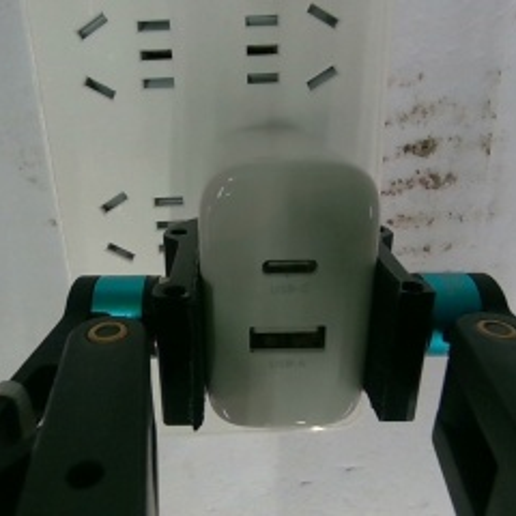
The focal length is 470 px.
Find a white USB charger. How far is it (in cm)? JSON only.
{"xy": [287, 308], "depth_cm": 8.7}
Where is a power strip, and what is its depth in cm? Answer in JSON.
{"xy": [203, 119], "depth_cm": 11.5}
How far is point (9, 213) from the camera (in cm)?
15.2
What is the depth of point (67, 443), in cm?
5.3
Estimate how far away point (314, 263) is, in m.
0.084
